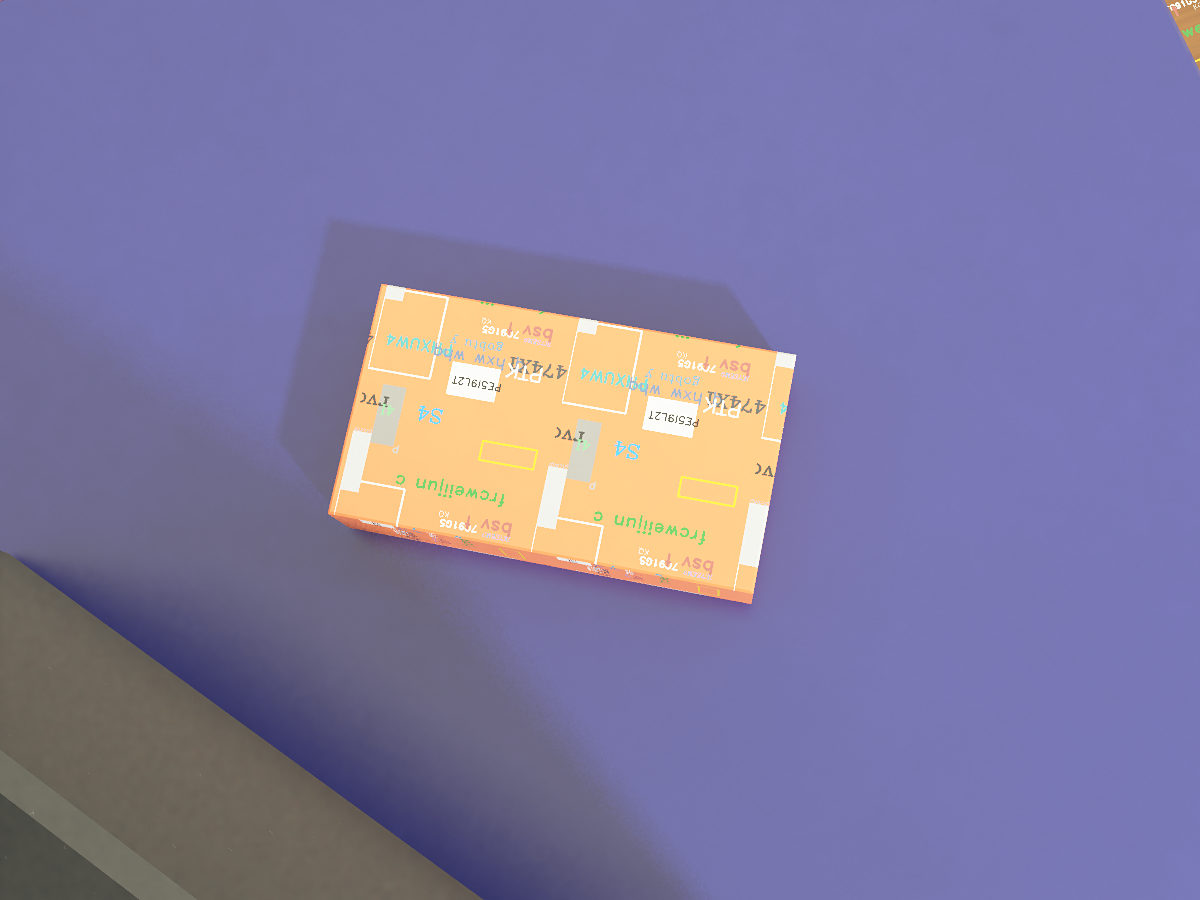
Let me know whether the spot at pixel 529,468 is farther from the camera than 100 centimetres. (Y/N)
N
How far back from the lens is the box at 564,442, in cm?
approx. 51.5 centimetres
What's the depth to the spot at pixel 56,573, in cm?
approx. 55.2 centimetres
